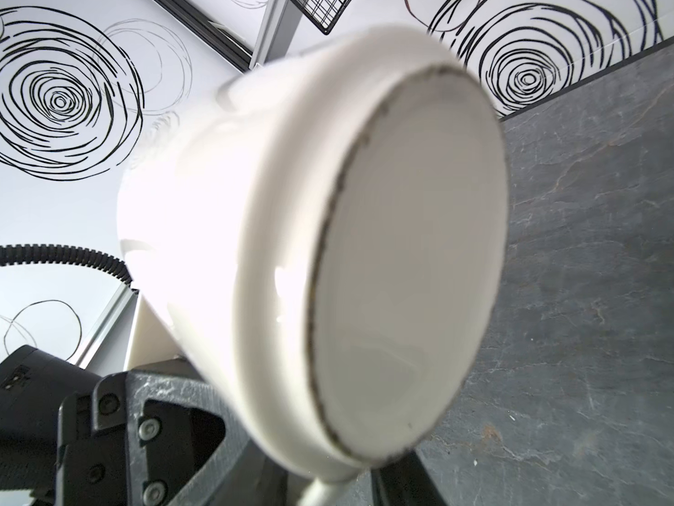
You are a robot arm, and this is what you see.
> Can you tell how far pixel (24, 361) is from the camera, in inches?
6.7 in
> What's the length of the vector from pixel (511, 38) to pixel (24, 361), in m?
0.640 m
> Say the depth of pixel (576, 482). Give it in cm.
23.5 cm
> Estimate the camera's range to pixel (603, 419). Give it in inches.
9.5 in
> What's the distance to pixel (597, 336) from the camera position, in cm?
26.9 cm
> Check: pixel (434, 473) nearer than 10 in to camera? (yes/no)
No
